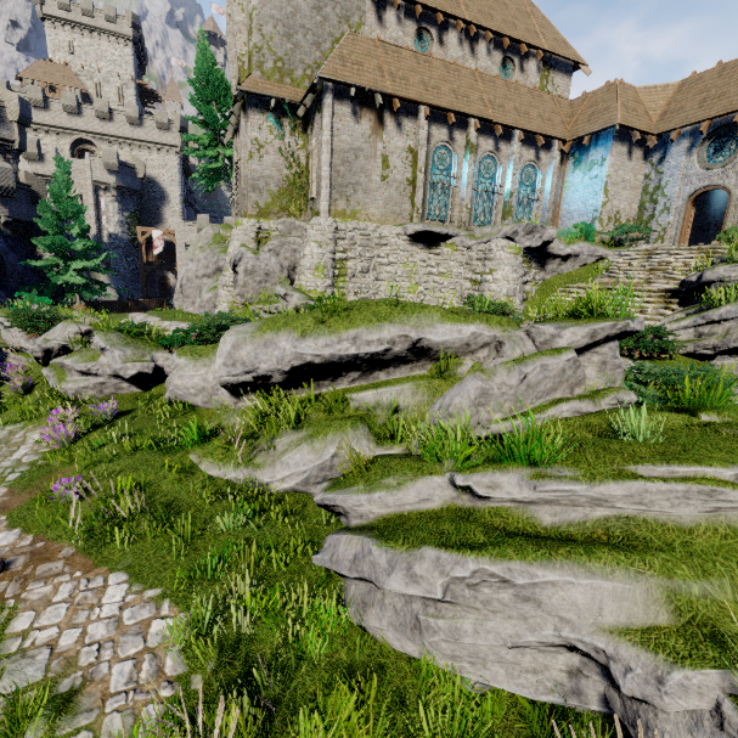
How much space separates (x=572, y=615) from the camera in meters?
3.57

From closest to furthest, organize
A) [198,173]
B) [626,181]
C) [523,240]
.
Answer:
[523,240] < [626,181] < [198,173]

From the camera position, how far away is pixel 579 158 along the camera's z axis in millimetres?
22509

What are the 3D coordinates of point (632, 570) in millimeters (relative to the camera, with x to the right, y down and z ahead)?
(2322, 1775, 3484)

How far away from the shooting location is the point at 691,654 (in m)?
3.01

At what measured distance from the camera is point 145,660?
4.53 m

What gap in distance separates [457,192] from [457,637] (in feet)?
70.1

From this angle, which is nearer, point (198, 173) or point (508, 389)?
point (508, 389)

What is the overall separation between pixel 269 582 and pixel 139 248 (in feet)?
158

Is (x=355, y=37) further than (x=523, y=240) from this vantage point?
Yes

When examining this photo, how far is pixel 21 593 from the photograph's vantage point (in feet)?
17.4

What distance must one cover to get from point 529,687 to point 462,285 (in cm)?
1638

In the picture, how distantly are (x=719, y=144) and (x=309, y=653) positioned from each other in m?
27.1

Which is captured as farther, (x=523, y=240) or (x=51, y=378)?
(x=523, y=240)

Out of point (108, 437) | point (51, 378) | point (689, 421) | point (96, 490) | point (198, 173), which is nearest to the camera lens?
point (689, 421)

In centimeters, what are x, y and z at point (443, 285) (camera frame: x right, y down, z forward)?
(358, -409, 1888)

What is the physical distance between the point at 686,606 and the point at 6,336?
23.4m

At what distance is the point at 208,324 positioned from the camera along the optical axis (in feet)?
39.8

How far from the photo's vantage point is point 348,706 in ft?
13.7

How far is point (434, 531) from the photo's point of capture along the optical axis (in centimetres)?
442

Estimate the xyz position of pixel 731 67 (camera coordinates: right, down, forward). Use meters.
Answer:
(18.01, -15.02, 19.45)

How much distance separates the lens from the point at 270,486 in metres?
7.55

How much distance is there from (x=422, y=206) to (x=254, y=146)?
8994 millimetres
